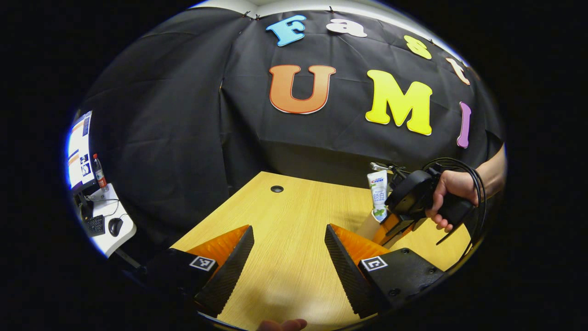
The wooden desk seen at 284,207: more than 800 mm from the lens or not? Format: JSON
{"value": false}

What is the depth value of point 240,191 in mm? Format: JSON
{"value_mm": 531}

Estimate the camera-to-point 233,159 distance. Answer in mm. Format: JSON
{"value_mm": 728}

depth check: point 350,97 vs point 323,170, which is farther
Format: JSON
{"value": "point 323,170"}

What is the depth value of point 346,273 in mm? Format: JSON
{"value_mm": 74}

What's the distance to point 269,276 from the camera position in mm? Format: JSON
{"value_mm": 225}

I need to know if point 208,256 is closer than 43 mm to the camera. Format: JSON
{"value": false}

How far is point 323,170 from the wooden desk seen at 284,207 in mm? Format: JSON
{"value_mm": 288}

